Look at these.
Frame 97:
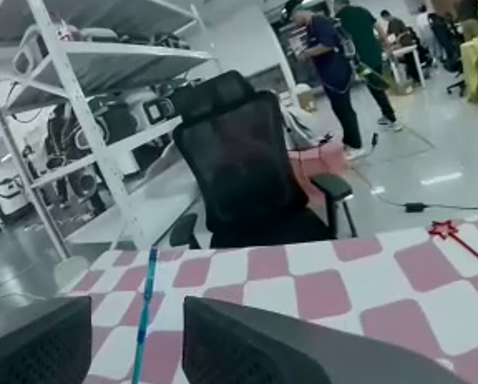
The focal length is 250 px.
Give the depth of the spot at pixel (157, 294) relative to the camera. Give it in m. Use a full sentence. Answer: Seen from the camera, the spot at pixel (157, 294) lies at a depth of 0.42 m.
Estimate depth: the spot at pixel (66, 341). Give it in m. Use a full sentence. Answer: The spot at pixel (66, 341) lies at roughly 0.07 m from the camera.
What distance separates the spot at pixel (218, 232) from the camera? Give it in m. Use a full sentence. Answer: The depth of the spot at pixel (218, 232) is 1.25 m.
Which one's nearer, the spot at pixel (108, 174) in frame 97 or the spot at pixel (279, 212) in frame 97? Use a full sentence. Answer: The spot at pixel (108, 174) in frame 97 and the spot at pixel (279, 212) in frame 97 differ in depth, and the closer of them is the spot at pixel (108, 174) in frame 97.
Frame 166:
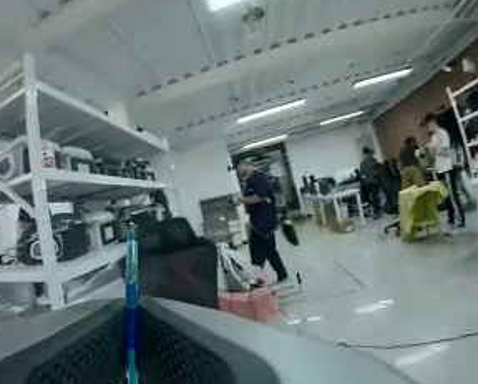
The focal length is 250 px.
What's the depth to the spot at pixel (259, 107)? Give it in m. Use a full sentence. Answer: Relative to the camera, the spot at pixel (259, 107) sits at a depth of 5.14 m.
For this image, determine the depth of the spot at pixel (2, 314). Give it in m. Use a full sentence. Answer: The image puts the spot at pixel (2, 314) at a depth of 2.04 m.
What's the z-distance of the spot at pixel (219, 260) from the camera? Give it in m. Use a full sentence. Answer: Seen from the camera, the spot at pixel (219, 260) lies at a depth of 1.76 m.
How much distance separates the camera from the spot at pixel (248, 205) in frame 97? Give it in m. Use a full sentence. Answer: Seen from the camera, the spot at pixel (248, 205) in frame 97 lies at a depth of 1.22 m.
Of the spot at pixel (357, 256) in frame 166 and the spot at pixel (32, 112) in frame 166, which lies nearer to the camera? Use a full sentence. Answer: For the spot at pixel (357, 256) in frame 166 versus the spot at pixel (32, 112) in frame 166, closer to the camera is the spot at pixel (32, 112) in frame 166.
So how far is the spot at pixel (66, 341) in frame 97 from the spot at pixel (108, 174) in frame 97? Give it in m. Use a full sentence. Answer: A string stretched from the spot at pixel (66, 341) in frame 97 to the spot at pixel (108, 174) in frame 97 would measure 0.81 m.
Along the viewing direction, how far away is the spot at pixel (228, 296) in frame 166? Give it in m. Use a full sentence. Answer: The depth of the spot at pixel (228, 296) in frame 166 is 1.58 m.
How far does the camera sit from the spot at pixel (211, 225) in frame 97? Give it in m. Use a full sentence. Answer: The spot at pixel (211, 225) in frame 97 appears at a camera distance of 1.23 m.
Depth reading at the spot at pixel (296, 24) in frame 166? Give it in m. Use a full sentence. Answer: The spot at pixel (296, 24) in frame 166 is at a depth of 2.83 m.
